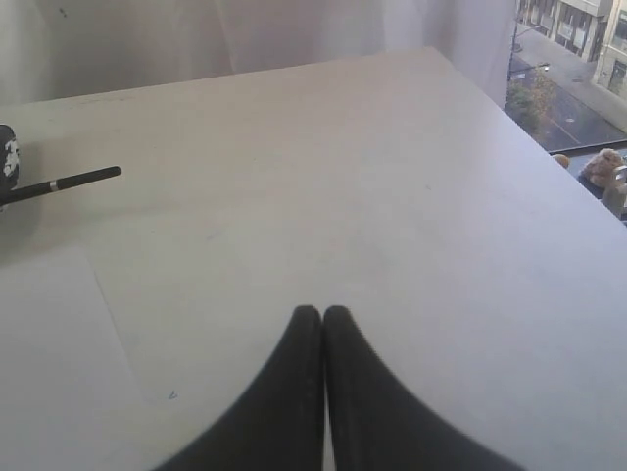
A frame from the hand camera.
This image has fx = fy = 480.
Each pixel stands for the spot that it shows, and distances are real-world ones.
Length of the straight line joining the spot at pixel (156, 248) and the spot at pixel (507, 187)? A rough figure will do. Write numbers in words. Thirty-one centimetres
Can you measure the spot at pixel (146, 100) to the spot at pixel (494, 130)? A rough figure will do. Write numbers in words. Forty-four centimetres
camera to the spot at pixel (556, 239) distance pls
A rough figure will do. Write numbers in words. Thirty-seven centimetres
how far away is the spot at pixel (556, 239) from the spot at pixel (376, 269)
A rough figure will do. Write numbers in words. Fourteen centimetres
Figure out whether the spot at pixel (156, 248) or the spot at pixel (494, 130) is nearer the camera. The spot at pixel (156, 248)
what is the distance from camera to the spot at pixel (146, 100) minus the distance to the spot at pixel (376, 269)
A rough figure will do. Write numbers in words. Twenty-nine centimetres
